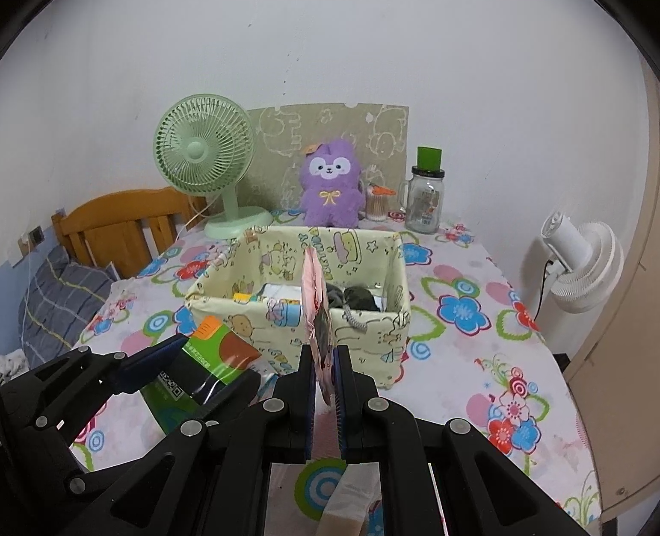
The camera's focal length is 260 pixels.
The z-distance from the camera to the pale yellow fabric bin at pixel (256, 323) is 20.4 centimeters.
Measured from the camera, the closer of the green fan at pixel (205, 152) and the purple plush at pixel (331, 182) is the green fan.
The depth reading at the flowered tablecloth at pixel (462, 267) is 42.7 centimeters.
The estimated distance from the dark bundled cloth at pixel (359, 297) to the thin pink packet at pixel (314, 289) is 18.9 centimeters.
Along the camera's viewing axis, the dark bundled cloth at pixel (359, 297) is 29.4 centimeters out.
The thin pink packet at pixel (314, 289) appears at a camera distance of 11.0 centimeters.
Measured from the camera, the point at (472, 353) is 26.4 centimeters away.
